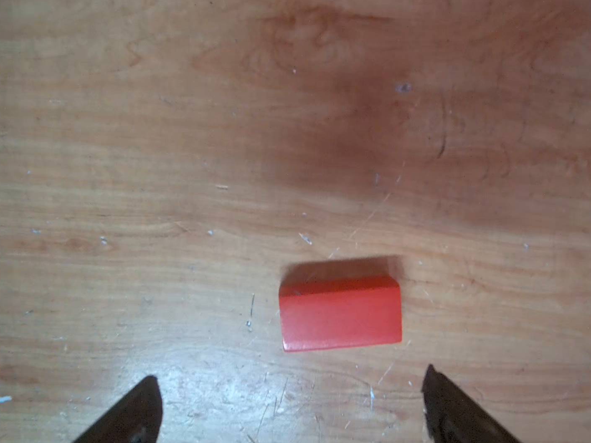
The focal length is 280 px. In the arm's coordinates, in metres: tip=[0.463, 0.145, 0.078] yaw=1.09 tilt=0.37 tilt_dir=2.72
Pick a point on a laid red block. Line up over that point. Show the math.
Laid red block: at (347, 313)
Spot straight below the gripper: (298, 327)
Offset right in the image ~ 0.025 m
Offset up in the image ~ 0.008 m
Image right, in the arm's axes = (cos(yaw), sin(yaw)) = (cos(1.09), sin(1.09)) = (0.462, 0.887)
Image up, in the arm's axes = (-sin(yaw), cos(yaw)) = (-0.887, 0.462)
Move = offset right * image right + offset up * image up = 0.025 * (0.462, 0.887) + 0.008 * (-0.887, 0.462) = (0.004, 0.026) m
New position = tip + move = (0.463, 0.145) + (0.004, 0.026) = (0.467, 0.171) m
Distance to move = sqrt(0.004**2 + 0.026**2) = 0.026 m
Lined up before moving (within 0.02 m)? 0.026 >= 0.02, so no
